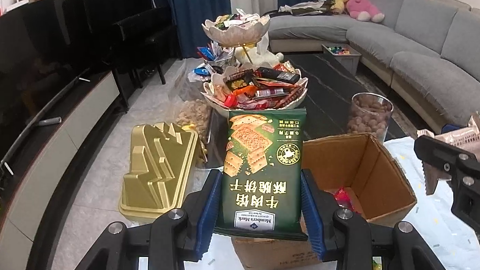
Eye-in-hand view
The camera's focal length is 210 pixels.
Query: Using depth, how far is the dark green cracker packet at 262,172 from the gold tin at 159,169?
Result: approximately 24.9 centimetres
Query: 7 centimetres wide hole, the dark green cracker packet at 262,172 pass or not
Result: yes
